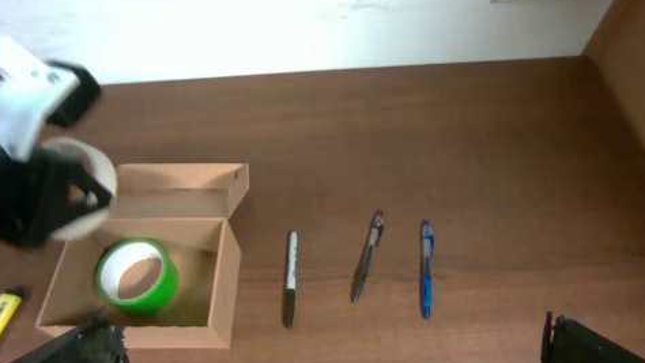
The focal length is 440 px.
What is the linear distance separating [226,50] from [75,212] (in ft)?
1.684

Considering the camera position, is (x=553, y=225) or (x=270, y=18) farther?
(x=270, y=18)

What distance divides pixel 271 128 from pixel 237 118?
0.212ft

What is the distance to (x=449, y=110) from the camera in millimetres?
768

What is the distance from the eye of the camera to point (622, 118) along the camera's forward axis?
74.8cm

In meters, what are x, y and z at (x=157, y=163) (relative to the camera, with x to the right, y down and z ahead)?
(-0.268, -0.029, 0.724)

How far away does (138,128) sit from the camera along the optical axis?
0.763m

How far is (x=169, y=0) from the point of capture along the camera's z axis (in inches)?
27.16

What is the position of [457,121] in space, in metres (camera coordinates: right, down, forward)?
(0.233, -0.103, 0.754)

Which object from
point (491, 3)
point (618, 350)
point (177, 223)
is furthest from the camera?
point (491, 3)

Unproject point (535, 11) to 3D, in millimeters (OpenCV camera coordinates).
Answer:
(367, -293, 746)

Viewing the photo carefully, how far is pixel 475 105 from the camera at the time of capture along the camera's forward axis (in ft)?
2.542

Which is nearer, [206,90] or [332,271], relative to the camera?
[332,271]

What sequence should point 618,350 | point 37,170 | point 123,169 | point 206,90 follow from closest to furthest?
point 618,350, point 37,170, point 123,169, point 206,90

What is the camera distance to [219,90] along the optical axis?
0.809 m

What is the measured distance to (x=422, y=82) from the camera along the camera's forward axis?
2.650 ft

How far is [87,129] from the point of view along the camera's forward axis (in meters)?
0.764

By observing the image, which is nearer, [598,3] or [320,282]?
[320,282]

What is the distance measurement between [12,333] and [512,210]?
2.321 feet

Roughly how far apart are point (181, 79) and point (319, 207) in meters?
0.379

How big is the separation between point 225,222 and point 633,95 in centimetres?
70.3

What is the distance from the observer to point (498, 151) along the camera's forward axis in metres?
0.716

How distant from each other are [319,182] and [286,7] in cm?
29.0
